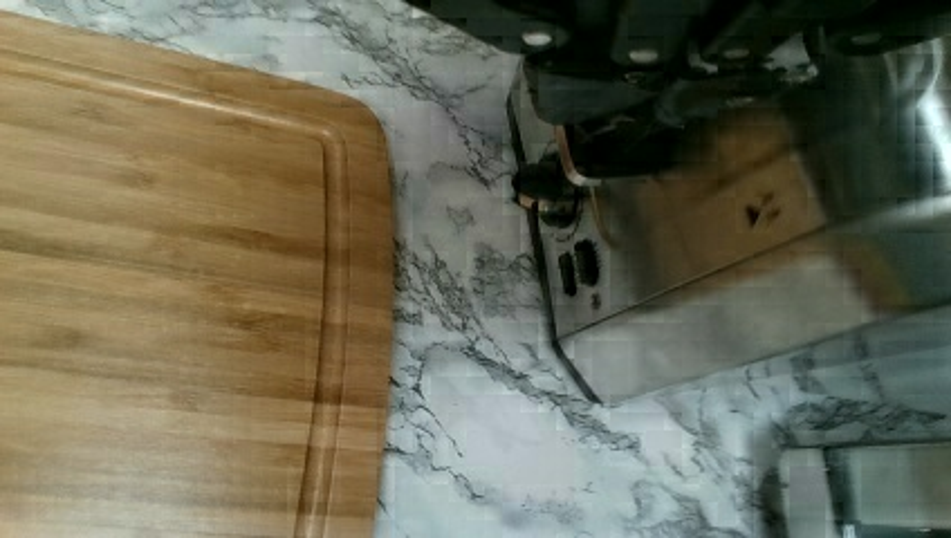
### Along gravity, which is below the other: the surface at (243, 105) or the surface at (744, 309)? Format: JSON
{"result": "surface at (243, 105)"}

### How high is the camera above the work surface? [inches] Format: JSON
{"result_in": 10.7}

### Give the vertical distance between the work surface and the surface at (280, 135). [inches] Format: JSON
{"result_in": 0.7}

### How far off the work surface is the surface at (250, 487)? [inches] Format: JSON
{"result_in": 0.7}

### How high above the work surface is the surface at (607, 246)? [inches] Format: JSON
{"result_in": 3.0}

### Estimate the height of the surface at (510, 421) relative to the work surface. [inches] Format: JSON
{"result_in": 0.0}

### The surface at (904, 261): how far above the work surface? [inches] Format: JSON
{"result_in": 6.4}

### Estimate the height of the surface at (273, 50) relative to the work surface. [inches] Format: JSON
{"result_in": 0.0}

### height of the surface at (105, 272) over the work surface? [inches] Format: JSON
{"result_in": 0.7}

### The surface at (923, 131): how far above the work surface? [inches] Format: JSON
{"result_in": 6.9}

